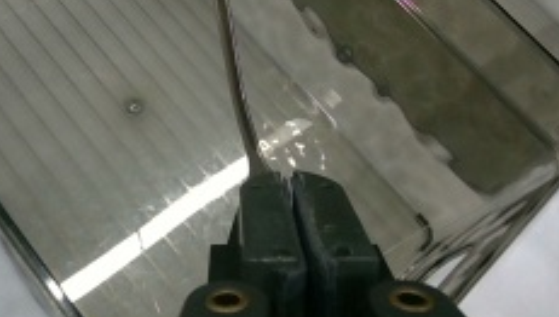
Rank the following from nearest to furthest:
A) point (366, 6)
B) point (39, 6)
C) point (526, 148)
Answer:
point (526, 148) < point (366, 6) < point (39, 6)

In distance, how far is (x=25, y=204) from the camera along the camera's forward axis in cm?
19.1

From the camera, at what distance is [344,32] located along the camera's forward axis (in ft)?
0.725

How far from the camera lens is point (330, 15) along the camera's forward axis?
22.2cm

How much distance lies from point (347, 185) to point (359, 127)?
27 millimetres

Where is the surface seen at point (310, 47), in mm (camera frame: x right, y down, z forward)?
(14, -50, 239)

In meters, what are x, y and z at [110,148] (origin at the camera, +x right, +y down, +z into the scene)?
(-0.070, -0.004, 0.212)

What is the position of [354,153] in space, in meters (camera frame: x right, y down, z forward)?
(0.034, -0.002, 0.248)

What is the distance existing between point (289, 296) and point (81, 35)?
196 mm

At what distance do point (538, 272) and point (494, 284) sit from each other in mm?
26

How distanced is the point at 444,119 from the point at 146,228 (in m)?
0.122

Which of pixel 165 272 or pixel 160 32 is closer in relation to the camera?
pixel 165 272

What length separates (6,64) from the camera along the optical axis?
0.215 m

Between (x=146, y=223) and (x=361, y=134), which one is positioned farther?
(x=361, y=134)

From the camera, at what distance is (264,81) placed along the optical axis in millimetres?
251

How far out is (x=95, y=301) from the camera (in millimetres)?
183

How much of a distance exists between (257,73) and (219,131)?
39 mm

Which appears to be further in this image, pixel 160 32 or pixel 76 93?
pixel 160 32

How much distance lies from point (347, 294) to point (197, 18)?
0.681ft

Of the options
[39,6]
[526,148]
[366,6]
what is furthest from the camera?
[39,6]

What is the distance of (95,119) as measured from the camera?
21.6 centimetres

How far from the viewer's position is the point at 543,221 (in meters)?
0.267

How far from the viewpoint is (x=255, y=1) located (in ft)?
0.822
